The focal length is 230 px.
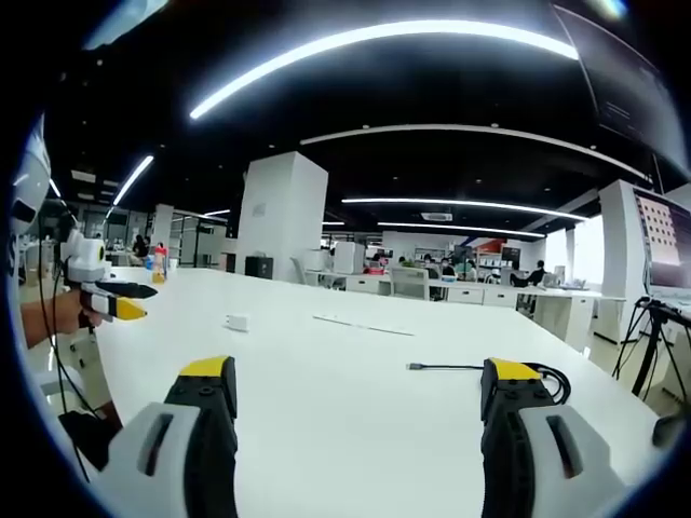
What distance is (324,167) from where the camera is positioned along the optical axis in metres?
4.167

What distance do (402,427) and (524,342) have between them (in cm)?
46.9

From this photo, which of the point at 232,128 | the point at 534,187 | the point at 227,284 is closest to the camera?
the point at 227,284

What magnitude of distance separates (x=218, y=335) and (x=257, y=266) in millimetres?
2875

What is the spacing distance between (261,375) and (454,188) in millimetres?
4992

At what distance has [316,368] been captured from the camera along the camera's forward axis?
0.339 m

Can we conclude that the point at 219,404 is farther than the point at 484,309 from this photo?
No

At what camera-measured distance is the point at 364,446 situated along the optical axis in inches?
6.65

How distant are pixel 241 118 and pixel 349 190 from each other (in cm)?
317.8

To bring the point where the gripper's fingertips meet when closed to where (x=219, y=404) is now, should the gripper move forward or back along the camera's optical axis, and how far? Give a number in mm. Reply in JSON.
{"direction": "back", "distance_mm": 65}

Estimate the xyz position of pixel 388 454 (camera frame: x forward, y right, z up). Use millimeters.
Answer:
(156, 29, -180)

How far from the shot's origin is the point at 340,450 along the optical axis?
16.0 cm

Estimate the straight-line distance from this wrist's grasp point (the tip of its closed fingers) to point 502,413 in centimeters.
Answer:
8.2

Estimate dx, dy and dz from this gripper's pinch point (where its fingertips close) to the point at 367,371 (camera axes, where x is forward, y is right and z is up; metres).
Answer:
(0.215, 0.005, -0.122)

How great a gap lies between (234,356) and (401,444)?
0.973 ft

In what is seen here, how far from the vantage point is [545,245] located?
4.825 m

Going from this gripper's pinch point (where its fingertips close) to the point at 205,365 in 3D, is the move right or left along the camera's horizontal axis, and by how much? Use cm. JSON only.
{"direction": "left", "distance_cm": 8.6}

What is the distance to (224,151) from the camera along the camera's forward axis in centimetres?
323.9

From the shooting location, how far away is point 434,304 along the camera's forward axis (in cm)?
102.9

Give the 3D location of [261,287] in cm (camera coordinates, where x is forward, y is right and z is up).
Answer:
(114.9, -51.6, -13.1)

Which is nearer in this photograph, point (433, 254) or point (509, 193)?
point (509, 193)

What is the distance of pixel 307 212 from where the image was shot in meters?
3.757

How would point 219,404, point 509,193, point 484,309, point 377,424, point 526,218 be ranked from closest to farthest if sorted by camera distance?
point 219,404 → point 377,424 → point 484,309 → point 509,193 → point 526,218

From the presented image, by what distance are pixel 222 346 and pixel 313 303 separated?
0.530m

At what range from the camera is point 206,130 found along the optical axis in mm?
2521

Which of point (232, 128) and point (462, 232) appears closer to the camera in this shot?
point (232, 128)

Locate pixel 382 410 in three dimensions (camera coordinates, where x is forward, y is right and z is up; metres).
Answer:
(0.235, 0.031, -0.179)
